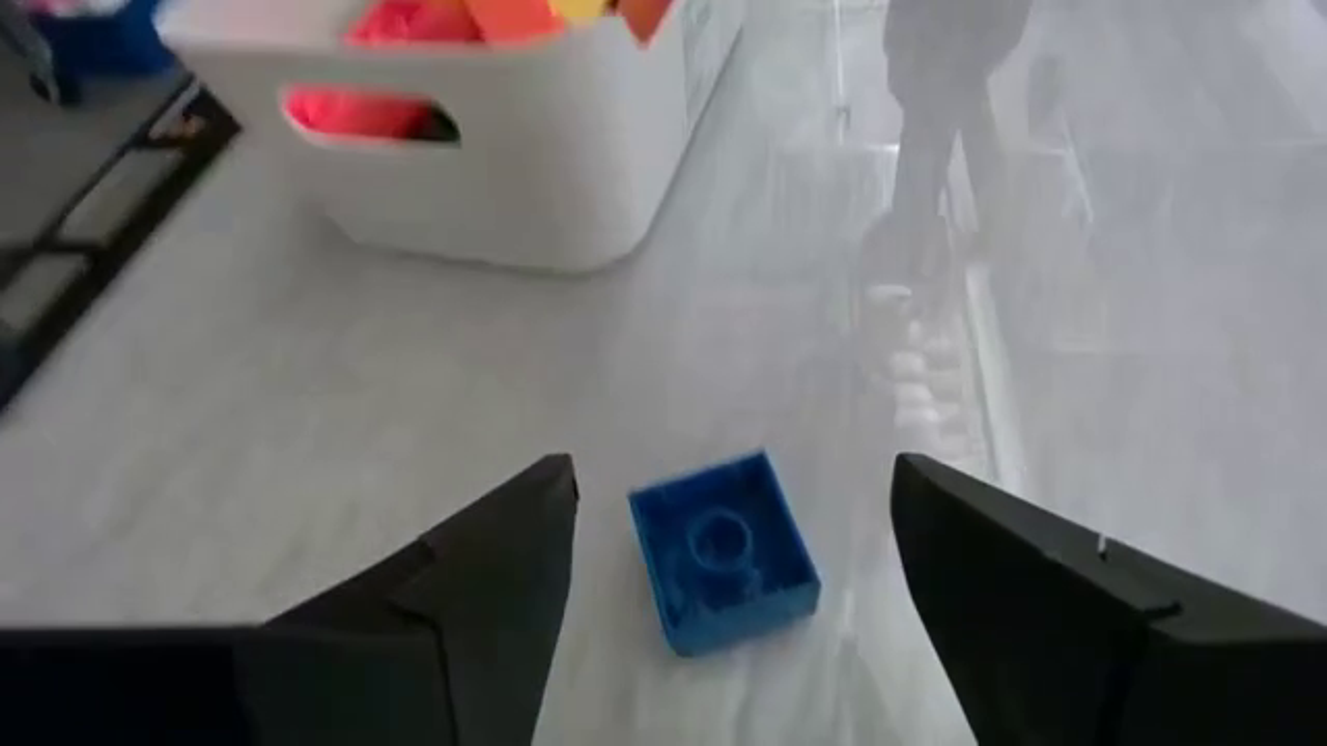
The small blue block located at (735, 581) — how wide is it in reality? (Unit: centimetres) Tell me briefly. 3.2cm
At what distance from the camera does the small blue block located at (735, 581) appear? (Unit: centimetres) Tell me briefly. About 14.0cm from the camera.
